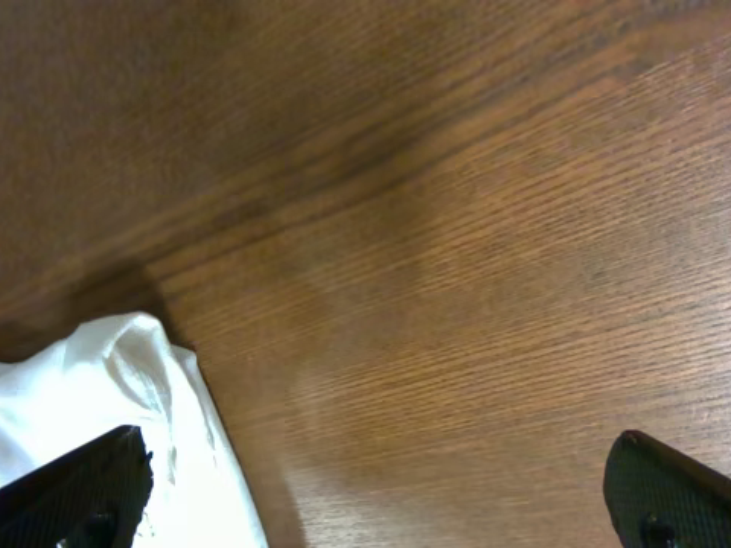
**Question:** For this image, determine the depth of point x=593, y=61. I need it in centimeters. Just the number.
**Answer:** 14.3

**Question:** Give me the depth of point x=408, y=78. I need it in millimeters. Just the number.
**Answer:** 163

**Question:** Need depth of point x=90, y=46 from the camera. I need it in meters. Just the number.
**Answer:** 0.205

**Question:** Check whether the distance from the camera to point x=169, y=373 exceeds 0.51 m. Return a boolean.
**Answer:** False

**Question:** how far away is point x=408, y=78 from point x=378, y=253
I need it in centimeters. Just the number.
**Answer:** 6.2

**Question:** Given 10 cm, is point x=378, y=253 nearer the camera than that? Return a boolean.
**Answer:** False

